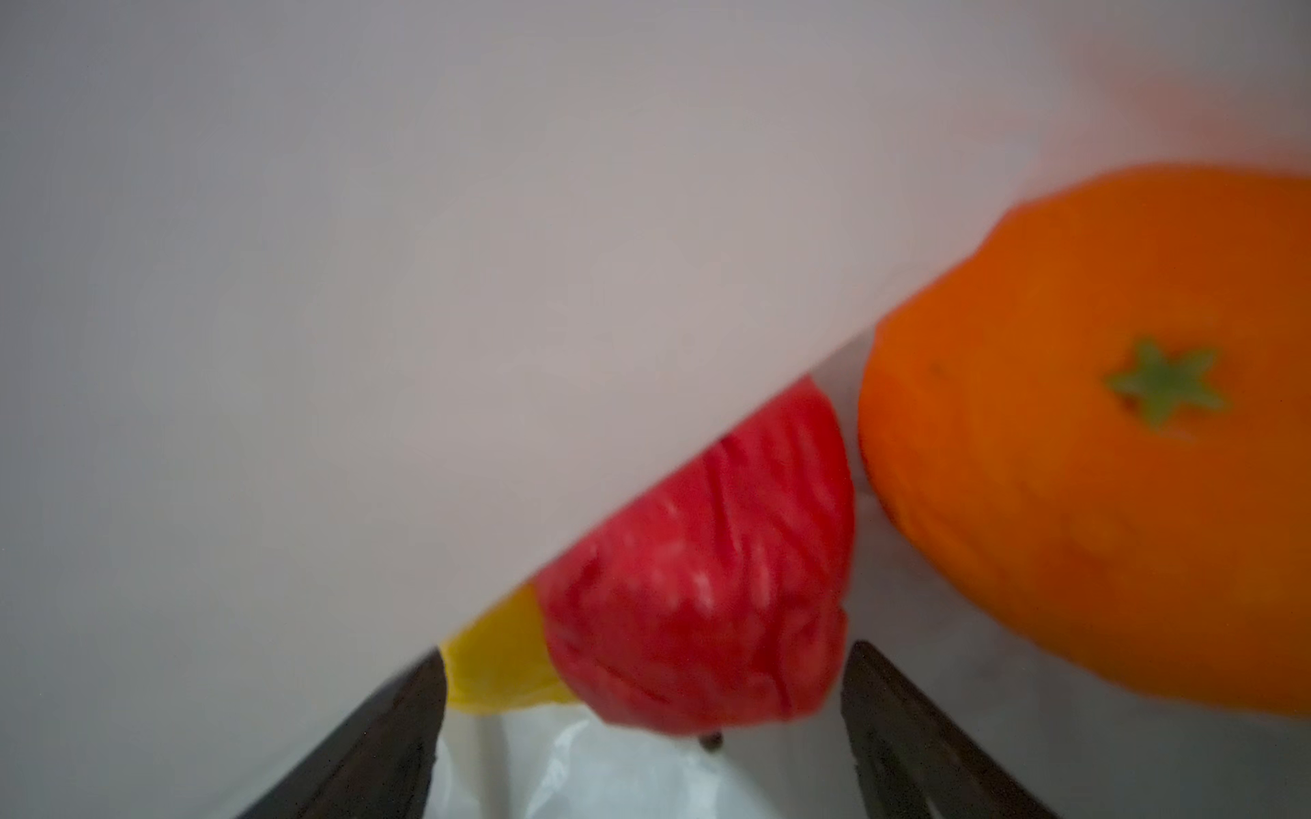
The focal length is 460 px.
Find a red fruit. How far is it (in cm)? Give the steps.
Location: (709, 589)
Edge pixels: (656, 486), (818, 708)
Size in the image = √((818 - 656)² + (708 - 486)²) = 275 px
True size ≈ 4.2 cm
Depth = focal length · true size / size in the image = 460 · 4.2 / 275 = 7.0 cm
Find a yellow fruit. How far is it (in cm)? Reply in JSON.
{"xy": [497, 659], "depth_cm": 11.0}
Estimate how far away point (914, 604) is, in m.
0.104
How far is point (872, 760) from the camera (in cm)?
8.3
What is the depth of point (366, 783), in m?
0.069
